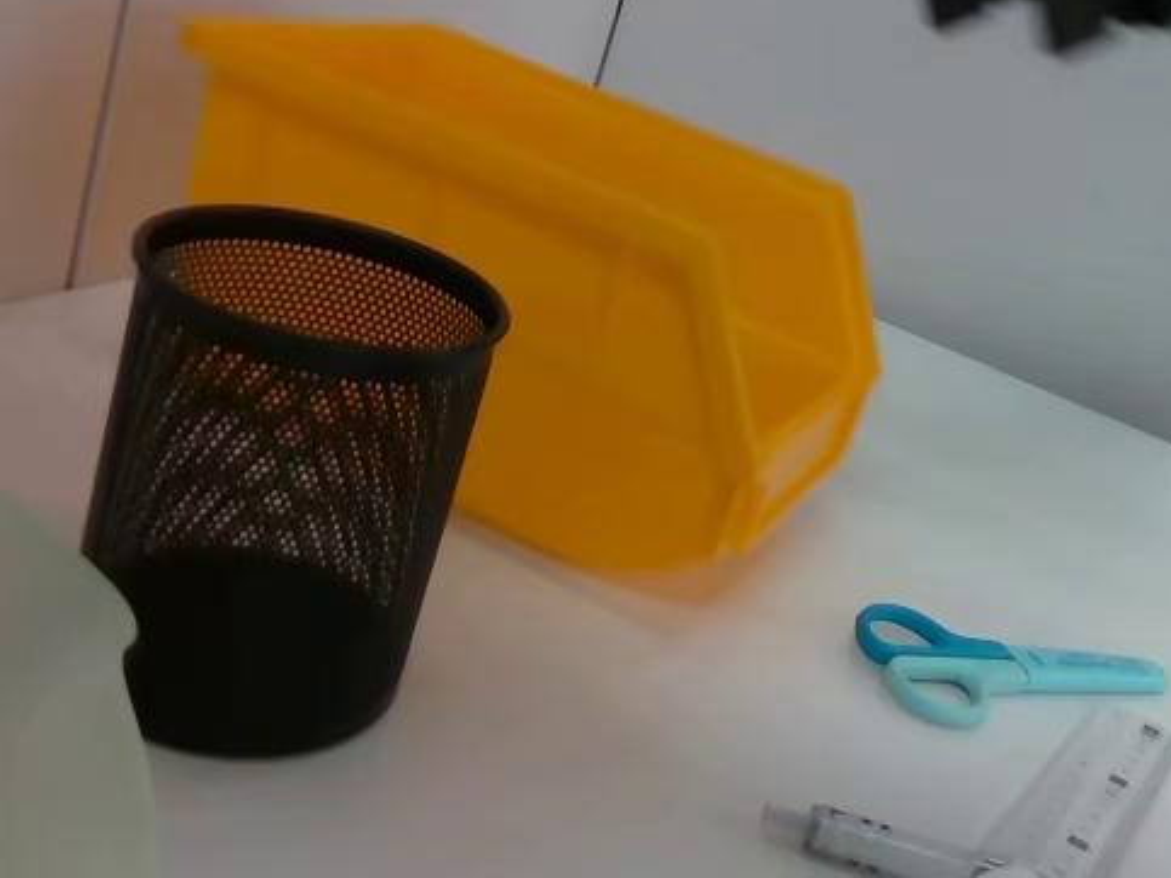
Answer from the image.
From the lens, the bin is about 0.43 m away.
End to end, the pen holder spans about 0.13 m.
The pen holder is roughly 0.07 m across.
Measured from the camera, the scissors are 0.47 m away.
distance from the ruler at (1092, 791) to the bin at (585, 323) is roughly 0.20 m
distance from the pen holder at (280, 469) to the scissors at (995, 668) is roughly 0.25 m
